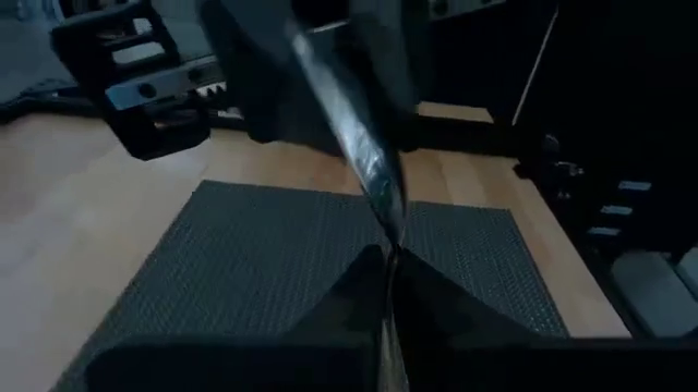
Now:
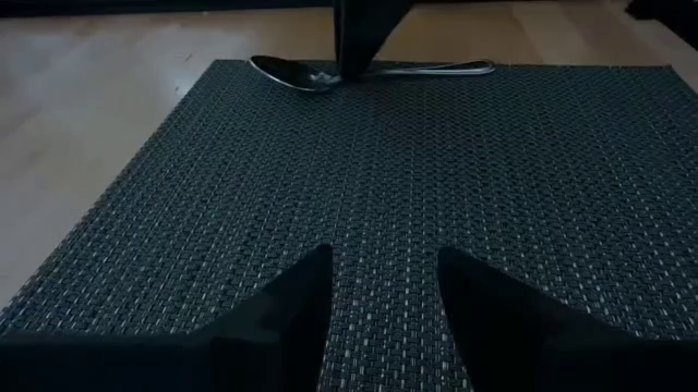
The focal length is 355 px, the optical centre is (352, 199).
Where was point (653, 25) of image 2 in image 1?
[527, 183]
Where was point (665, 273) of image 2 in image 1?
hidden
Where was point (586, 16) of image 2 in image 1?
[486, 168]
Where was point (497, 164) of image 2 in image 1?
hidden
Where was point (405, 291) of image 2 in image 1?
hidden
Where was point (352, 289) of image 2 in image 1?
hidden
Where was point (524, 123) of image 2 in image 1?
[434, 251]
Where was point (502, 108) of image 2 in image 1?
[422, 238]
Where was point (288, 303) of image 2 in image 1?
on the gripper
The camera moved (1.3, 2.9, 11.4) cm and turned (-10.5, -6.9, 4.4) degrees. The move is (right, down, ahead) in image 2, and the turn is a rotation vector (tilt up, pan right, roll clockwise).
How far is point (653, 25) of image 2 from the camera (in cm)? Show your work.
In image 1: (527, 183)
Lens distortion: small
Corrected for the turn = (527, 183) rotated by (10.5, 6.9, -4.4) degrees = (586, 96)
Disparity in y = 96 - 25 = 71 px
Pixels from centre = 96 - 199 = -103 px
Depth = (focal length * move down - pixels from centre * move ahead) / disparity = (355 * 2.9 - (-103) * 11.4) / 71 = (1029.5 - (-1174.2)) / 71 = 2203.7 / 71 = 31.0 cm
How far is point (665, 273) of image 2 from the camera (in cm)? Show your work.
In image 1: hidden, so can't triangulate
Depth ~ 15.0 cm
